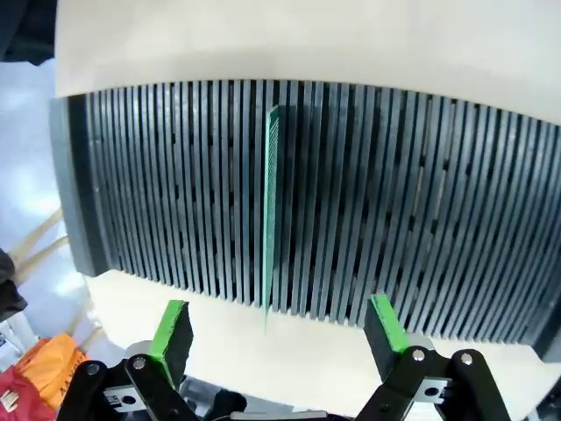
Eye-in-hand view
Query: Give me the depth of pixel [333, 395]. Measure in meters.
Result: 0.305 meters
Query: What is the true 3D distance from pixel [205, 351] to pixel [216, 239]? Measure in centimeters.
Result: 16.0 centimeters
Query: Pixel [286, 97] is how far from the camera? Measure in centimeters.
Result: 19.6 centimeters
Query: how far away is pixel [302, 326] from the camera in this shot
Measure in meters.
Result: 0.267 meters
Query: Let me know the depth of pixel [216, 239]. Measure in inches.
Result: 9.9 inches
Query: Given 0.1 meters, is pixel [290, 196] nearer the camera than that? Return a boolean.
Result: false
